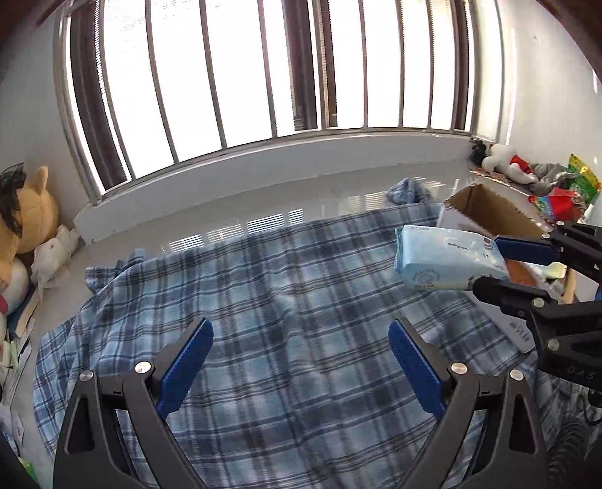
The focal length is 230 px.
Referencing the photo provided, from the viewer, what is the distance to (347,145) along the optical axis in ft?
1.62

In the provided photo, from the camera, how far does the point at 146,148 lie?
0.40m

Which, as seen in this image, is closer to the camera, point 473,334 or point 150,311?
point 473,334

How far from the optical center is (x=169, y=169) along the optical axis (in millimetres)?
438

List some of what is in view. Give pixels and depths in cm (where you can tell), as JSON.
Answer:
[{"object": "box", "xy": [489, 211], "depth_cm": 27.5}, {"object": "blanket", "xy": [282, 282], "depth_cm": 29.0}, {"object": "crumpled blue cloth", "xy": [408, 190], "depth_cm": 38.7}, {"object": "pack", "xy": [444, 260], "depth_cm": 11.3}, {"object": "barred window", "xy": [263, 75]}]

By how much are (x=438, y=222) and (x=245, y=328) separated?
0.880 ft

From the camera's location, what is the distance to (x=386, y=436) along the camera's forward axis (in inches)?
5.85

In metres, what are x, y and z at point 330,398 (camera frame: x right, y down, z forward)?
(0.027, 0.132, 0.181)

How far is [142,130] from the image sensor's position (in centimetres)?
36.9

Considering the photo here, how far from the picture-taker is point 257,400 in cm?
18.7

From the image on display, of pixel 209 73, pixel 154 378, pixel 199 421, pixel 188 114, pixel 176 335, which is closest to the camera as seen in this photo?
pixel 154 378

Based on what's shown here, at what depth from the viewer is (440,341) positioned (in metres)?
0.21

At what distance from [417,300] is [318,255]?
14.9 cm

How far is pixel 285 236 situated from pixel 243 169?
0.22 m

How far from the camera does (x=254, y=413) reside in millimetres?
176

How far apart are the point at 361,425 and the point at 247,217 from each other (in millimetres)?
377

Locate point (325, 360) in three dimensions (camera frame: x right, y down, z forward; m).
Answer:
(0.025, 0.107, 0.216)

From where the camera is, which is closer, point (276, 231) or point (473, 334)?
point (473, 334)
